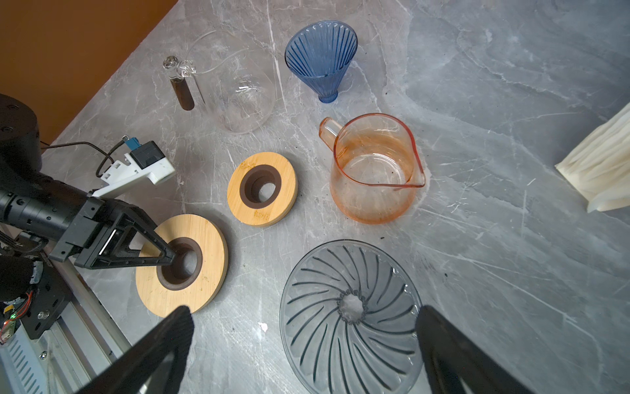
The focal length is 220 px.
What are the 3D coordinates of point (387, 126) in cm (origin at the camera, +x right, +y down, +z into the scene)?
(7.8, -5.9, 21.7)

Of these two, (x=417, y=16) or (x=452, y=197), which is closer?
(x=452, y=197)

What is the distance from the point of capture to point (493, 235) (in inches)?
9.33

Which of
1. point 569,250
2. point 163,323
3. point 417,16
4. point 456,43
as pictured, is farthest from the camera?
point 417,16

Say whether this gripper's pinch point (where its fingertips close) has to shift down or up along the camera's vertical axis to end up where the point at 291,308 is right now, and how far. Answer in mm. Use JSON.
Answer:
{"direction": "down", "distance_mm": 44}

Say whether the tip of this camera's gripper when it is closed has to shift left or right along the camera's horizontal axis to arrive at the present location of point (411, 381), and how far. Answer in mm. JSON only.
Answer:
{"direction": "right", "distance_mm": 72}

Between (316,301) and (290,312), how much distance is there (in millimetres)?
32

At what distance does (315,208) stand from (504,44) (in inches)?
13.67

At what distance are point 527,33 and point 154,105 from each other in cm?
64.9

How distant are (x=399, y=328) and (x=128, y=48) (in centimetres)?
83.0

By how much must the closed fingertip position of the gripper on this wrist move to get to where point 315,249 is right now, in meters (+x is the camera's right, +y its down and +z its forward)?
(0.008, -0.002, 0.100)

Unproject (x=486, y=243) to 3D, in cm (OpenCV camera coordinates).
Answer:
(19.2, 5.3, 23.6)

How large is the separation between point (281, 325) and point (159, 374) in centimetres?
11.7

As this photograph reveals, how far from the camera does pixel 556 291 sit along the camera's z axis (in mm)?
209

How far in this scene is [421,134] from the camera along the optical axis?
0.296m

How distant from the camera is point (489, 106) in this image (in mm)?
288

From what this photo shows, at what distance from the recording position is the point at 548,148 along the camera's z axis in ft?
0.833

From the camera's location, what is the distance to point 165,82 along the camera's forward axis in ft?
1.576

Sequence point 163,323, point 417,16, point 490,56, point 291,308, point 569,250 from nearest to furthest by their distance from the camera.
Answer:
point 163,323 < point 291,308 < point 569,250 < point 490,56 < point 417,16

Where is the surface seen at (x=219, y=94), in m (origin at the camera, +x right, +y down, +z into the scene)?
(-0.168, -0.171, 0.423)

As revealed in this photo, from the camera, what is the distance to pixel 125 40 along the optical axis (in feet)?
1.907

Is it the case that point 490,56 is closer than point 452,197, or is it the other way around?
point 452,197

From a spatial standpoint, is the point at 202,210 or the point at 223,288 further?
the point at 202,210

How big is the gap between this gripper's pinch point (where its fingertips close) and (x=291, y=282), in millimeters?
102

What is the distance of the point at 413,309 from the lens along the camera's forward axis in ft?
0.543

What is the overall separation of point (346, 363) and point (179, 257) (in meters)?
0.248

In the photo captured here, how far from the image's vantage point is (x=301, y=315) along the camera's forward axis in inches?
7.65
